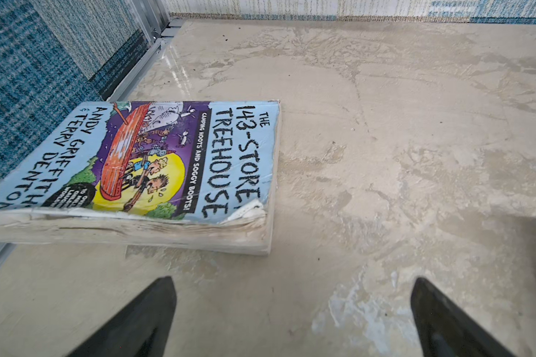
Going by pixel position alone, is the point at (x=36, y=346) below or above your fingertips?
below
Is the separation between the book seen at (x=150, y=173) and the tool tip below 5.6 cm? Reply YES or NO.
NO
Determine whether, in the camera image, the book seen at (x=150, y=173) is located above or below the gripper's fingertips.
above
